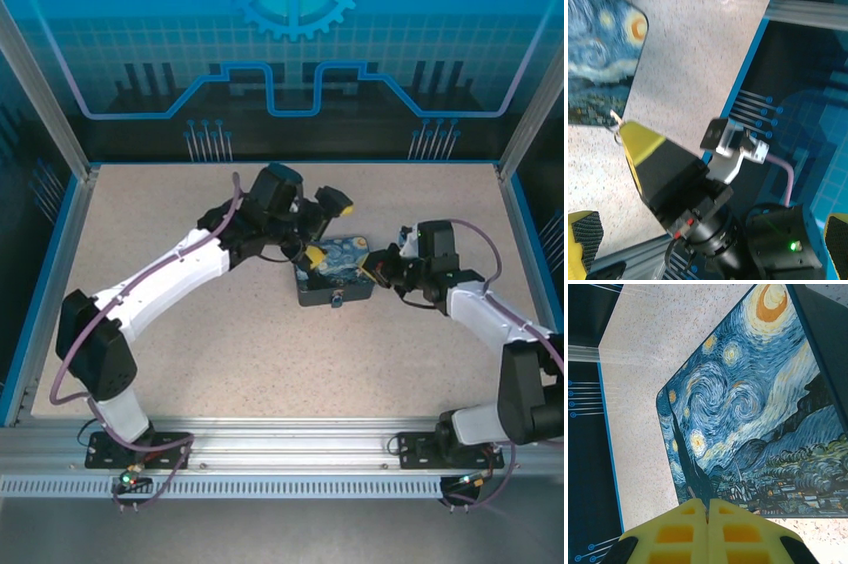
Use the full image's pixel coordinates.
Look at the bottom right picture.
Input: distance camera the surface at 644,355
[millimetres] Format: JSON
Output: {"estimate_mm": 450}
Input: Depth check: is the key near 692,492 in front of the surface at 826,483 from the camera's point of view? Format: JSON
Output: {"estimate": false}
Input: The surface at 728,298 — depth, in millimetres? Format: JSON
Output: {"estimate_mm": 250}
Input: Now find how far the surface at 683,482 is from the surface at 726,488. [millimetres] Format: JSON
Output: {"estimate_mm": 62}
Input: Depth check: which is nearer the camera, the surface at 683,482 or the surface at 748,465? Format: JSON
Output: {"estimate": "surface at 748,465"}
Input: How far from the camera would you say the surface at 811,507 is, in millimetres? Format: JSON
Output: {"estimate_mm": 112}
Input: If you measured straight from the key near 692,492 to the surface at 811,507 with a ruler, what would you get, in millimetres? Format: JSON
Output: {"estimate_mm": 112}
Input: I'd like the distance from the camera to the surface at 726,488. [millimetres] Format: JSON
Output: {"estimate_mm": 163}
